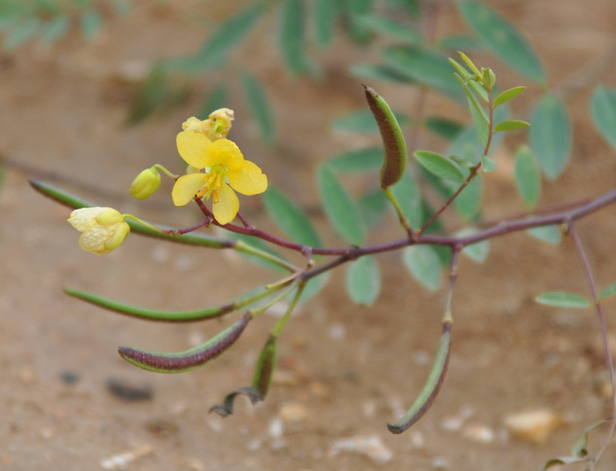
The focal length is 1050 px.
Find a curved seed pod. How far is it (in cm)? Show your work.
Position in the image: (150, 311)
Edge pixels: (64, 291), (233, 310)
Size in the image = sqrt((233 - 64)^2 + (310 - 291)^2) = 170 px
Physical size: about 3.7 cm
Distance = focal length * physical size / size in the image = 1050 * 3.7 / 170 = 22.9 cm
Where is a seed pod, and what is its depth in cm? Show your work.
Position in the image: (187, 355)
Edge pixels: (128, 361), (250, 318)
Size in the image = sqrt((250 - 128)^2 + (361 - 318)^2) = 129 px
Physical size: about 2.6 cm
Distance = focal length * physical size / size in the image = 1050 * 2.6 / 129 = 21.2 cm
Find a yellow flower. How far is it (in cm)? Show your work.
Position in the image: (215, 174)
Edge pixels: (176, 142), (252, 194)
Size in the image = sqrt((252 - 176)^2 + (194 - 142)^2) = 92 px
Physical size: about 1.9 cm
Distance = focal length * physical size / size in the image = 1050 * 1.9 / 92 = 21.7 cm
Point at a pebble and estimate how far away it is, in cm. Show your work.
Position in the image: (363, 448)
Edge pixels: (333, 442), (393, 453)
Size in the image = sqrt((393 - 333)^2 + (453 - 442)^2) = 61 px
Physical size: about 1.6 cm
Distance = focal length * physical size / size in the image = 1050 * 1.6 / 61 = 27.5 cm
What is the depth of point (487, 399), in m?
0.306
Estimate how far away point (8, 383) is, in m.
0.279
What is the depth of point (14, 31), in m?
0.388
